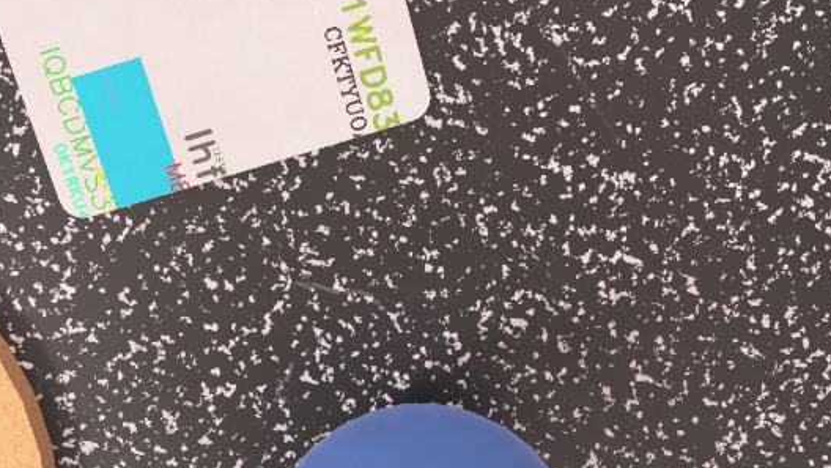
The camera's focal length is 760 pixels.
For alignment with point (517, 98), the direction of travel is right.
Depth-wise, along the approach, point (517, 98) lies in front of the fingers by 0.9 cm.
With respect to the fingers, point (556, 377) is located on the right.
